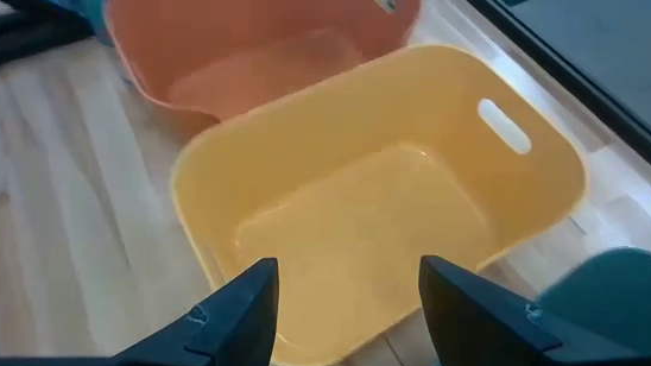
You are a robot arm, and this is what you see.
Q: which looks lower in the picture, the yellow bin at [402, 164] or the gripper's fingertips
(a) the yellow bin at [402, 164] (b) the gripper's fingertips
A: b
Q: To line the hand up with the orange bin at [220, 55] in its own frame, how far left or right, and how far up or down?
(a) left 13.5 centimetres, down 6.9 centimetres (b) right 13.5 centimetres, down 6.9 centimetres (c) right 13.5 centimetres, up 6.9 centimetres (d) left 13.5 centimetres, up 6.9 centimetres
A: d
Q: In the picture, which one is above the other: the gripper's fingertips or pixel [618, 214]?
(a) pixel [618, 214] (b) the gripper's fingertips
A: a
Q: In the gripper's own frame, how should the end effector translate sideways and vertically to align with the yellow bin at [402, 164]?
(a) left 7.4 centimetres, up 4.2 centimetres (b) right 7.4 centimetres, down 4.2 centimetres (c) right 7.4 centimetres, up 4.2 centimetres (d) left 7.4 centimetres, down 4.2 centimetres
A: b
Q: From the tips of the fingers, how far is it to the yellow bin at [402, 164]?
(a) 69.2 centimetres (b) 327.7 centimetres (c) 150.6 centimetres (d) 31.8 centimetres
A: d
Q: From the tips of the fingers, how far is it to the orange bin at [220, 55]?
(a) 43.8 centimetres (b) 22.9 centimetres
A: a
